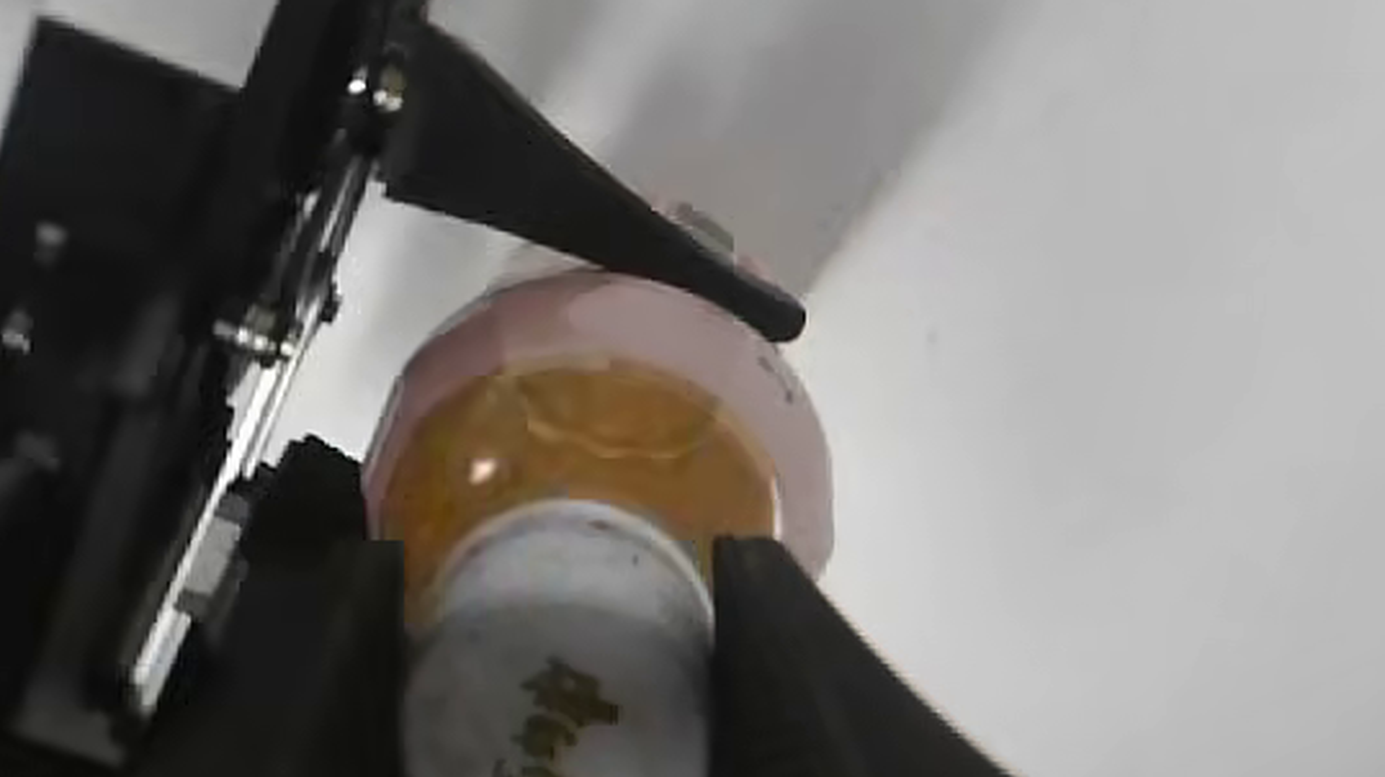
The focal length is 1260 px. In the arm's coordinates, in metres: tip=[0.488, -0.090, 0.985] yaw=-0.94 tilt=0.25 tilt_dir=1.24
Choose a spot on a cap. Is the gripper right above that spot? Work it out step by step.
Cap: pixel (557, 729)
Going straight down, the gripper lands at: (563, 634)
Gap right in the picture ≈ 0.002 m
Gap up in the picture ≈ -0.001 m
Picture right, in the arm's axes = (cos(yaw), sin(yaw)) = (cos(-0.94), sin(-0.94)) = (0.590, -0.808)
Picture up, in the arm's axes = (-sin(yaw), cos(yaw)) = (0.808, 0.590)
Move = gap right × picture right + gap up × picture up = 0.002 × (0.590, -0.808) + (-0.001) × (0.808, 0.590) = (0.000, -0.002) m
Target = tip + move = (0.488, -0.090) + (0.000, -0.002) = (0.488, -0.092) m
Length of the move = √(0.000² + (-0.002)²) = 0.002 m
Lined up (within 0.02 m)? 0.002 < 0.02, so yes
